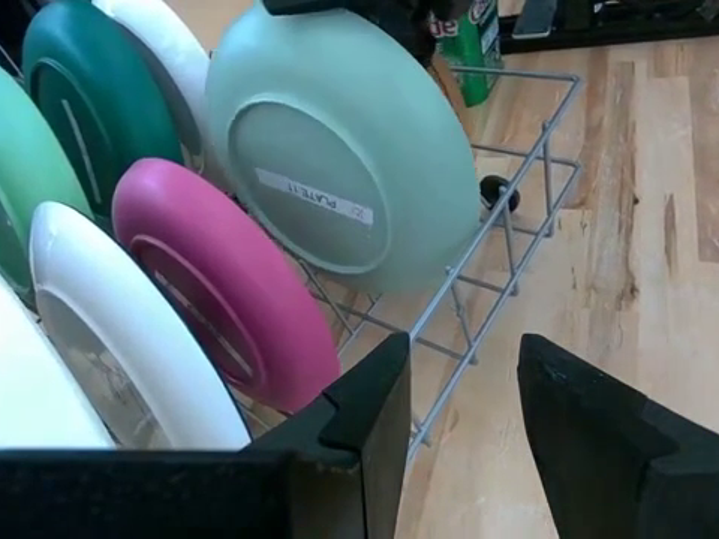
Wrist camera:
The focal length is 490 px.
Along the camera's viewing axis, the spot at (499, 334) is 0.398m out.
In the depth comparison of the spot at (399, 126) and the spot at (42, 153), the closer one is the spot at (399, 126).
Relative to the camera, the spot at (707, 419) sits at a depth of 0.304m.
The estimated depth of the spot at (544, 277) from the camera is 0.417m.
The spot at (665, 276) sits 0.379m from the camera.
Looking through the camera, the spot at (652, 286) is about 0.378m away.
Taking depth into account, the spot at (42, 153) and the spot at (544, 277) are 0.411m apart.
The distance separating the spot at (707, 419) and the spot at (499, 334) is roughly 0.158m.
